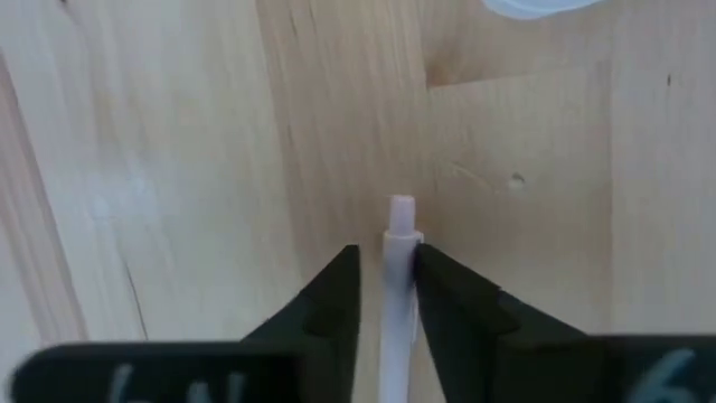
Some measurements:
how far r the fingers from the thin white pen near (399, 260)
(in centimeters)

0.3cm

